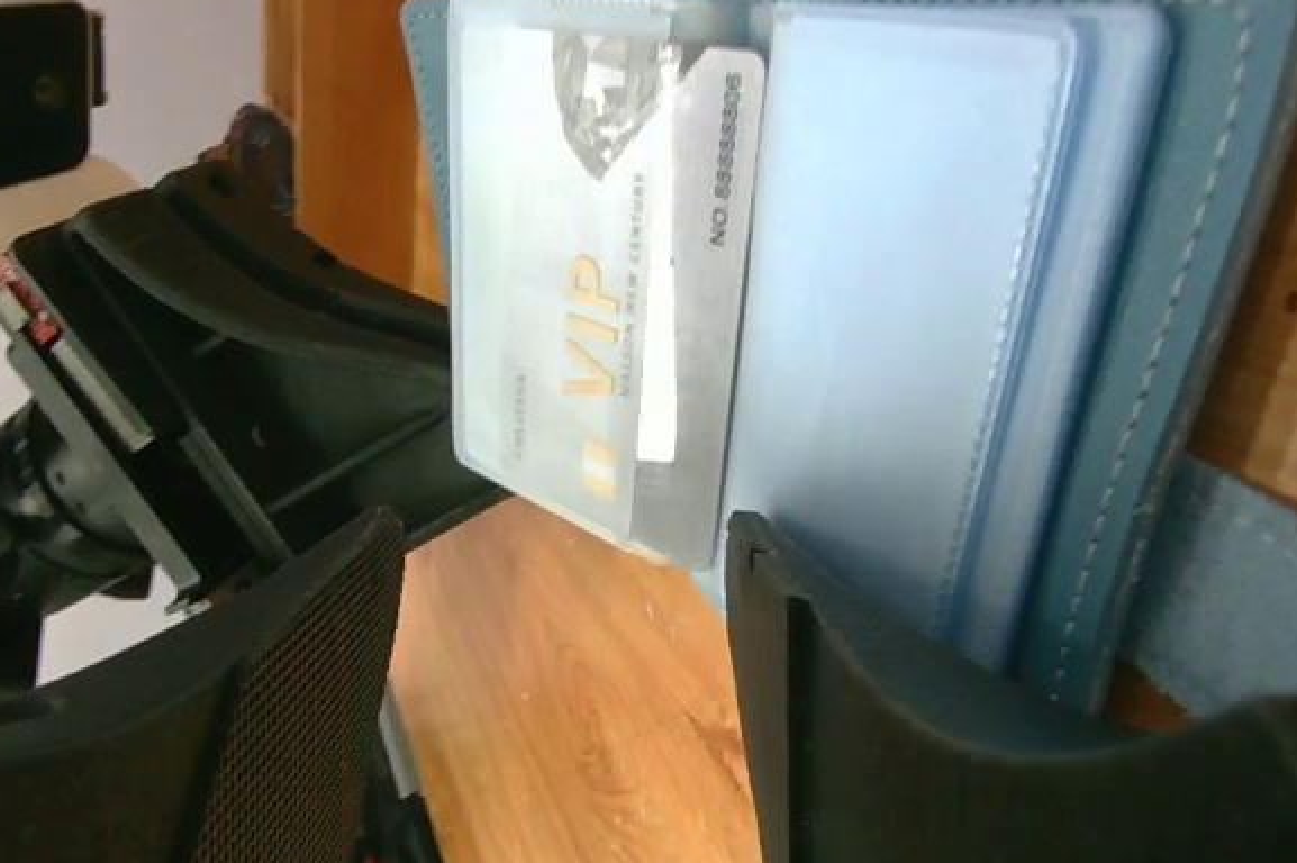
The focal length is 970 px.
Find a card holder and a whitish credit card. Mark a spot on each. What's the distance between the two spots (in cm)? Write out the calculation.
Card holder: at (1237, 3), depth ≈ 7.9 cm
Whitish credit card: at (608, 122), depth ≈ 15.5 cm
Difference in the image plane ≈ 5.3 cm
Depth difference = 15.5 − 7.9 = 7.6 cm
Straight-line distance = √(difference in the image plane² + depth difference²) = √(5.3² + 7.6²) = 9.3 cm
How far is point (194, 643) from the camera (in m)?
0.091
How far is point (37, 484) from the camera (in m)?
0.246
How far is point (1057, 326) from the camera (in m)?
0.092
